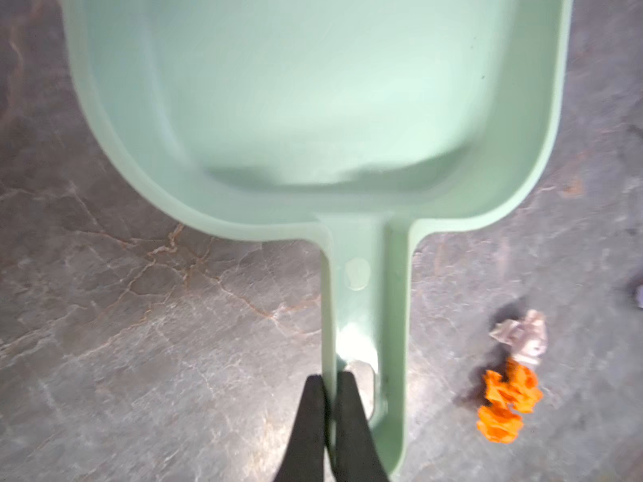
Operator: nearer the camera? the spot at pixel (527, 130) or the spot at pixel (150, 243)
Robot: spot at pixel (527, 130)
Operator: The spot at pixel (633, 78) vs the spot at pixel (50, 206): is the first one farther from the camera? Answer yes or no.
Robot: yes
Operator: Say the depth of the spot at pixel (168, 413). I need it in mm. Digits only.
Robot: 148
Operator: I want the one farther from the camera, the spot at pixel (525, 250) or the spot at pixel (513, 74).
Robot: spot at pixel (525, 250)
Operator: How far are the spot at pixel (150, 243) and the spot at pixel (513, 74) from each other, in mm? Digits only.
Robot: 183
